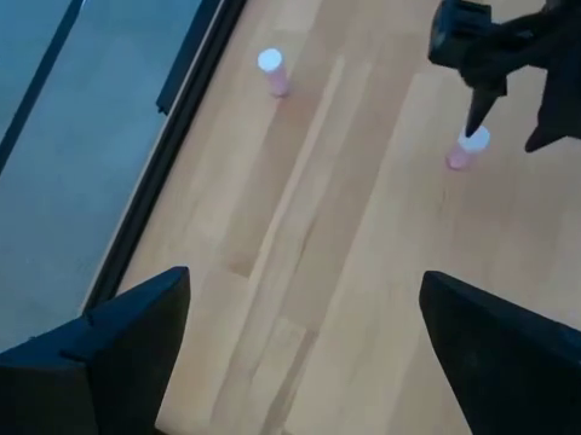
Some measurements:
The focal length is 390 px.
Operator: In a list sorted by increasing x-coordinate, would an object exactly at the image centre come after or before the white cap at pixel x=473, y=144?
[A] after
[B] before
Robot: [B]
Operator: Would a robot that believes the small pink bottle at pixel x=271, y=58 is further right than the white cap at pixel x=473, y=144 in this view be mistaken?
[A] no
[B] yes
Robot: [B]
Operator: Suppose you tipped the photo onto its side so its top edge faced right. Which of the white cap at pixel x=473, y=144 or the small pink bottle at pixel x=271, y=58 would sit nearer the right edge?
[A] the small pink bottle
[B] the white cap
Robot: [A]
